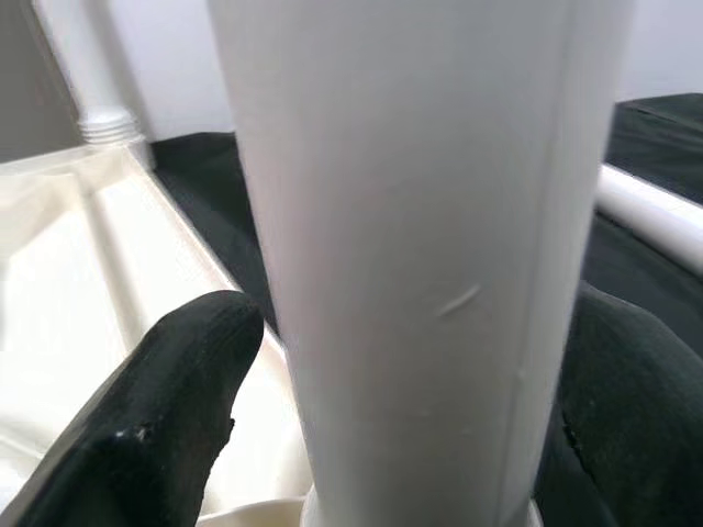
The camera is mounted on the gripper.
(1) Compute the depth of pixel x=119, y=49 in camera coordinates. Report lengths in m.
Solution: The camera is 0.432 m from pixel x=119, y=49.
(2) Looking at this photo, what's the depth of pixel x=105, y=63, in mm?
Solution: Roughly 432 mm.
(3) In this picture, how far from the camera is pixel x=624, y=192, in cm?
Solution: Roughly 24.2 cm from the viewpoint.
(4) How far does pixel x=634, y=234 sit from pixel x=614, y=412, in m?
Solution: It's about 0.210 m.
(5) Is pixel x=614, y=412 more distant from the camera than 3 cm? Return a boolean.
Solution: True
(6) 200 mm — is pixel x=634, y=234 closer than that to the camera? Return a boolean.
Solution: False
